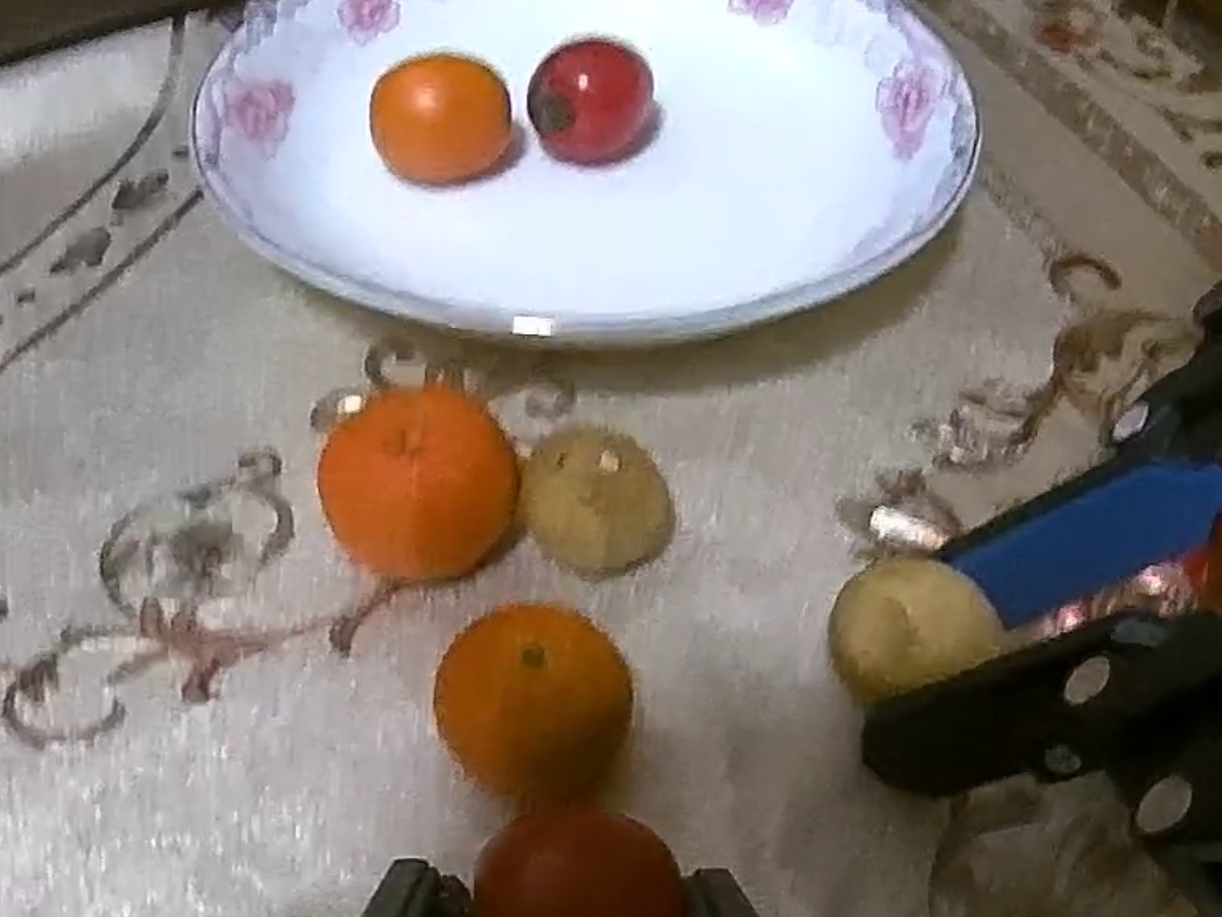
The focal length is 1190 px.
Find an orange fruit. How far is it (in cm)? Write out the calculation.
Position in the image: (422, 472)
Endpoints: (317, 483), (519, 483)
Size in the image = 519 - 317 = 202 px
True size ≈ 3.4 cm
Distance from the camera = focal length · true size / size in the image = 1190 · 3.4 / 202 = 20.0 cm
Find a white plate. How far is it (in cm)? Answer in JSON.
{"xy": [810, 148], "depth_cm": 27.3}
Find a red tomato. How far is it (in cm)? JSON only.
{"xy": [591, 97], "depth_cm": 25.5}
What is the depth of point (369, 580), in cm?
21.2
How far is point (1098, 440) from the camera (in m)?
0.231
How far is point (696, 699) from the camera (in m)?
0.199
